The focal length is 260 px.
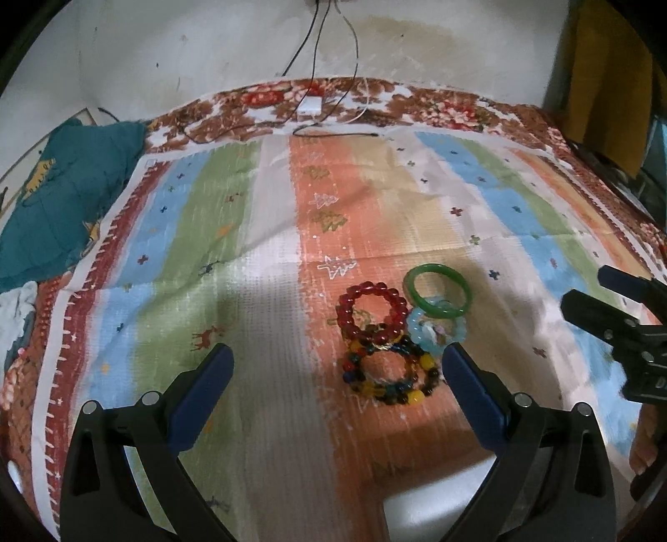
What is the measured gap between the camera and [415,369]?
207mm

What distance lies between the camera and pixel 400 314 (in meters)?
0.240

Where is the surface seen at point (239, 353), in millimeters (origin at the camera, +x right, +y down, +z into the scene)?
(-88, 70, 211)

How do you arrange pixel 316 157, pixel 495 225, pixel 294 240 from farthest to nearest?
pixel 316 157, pixel 495 225, pixel 294 240

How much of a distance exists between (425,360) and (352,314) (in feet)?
0.268

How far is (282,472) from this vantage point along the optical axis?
146mm

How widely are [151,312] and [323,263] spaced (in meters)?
0.206

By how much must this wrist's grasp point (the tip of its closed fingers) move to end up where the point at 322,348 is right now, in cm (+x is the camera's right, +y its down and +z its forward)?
(-1.4, 3.0, 8.8)

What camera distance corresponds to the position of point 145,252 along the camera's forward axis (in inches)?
11.53

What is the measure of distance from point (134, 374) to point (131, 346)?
3.3 cm

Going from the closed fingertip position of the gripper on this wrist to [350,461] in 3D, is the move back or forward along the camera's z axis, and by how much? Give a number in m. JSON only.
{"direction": "forward", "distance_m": 0.024}

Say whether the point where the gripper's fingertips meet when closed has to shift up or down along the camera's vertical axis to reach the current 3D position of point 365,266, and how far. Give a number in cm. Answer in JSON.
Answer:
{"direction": "up", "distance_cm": 4.4}

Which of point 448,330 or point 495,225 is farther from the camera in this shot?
point 495,225

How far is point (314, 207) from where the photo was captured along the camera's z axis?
348 millimetres

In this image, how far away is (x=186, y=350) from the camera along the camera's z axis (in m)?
0.207

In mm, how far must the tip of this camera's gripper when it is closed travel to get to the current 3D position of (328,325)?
105

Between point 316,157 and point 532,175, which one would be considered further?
point 532,175

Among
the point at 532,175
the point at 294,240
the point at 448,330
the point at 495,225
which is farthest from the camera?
the point at 532,175

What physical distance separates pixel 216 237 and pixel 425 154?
0.434 metres

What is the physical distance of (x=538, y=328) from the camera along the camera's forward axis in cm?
22.6

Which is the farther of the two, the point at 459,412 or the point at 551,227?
the point at 551,227

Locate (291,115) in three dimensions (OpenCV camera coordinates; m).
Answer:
(-0.130, -0.443, 0.602)

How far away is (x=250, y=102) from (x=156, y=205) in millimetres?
507

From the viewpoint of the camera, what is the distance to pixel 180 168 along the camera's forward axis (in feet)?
1.464

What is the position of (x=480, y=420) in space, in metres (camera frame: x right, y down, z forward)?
(0.048, 0.049, 0.066)

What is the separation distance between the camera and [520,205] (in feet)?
1.211

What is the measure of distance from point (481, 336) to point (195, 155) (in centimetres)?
64.1
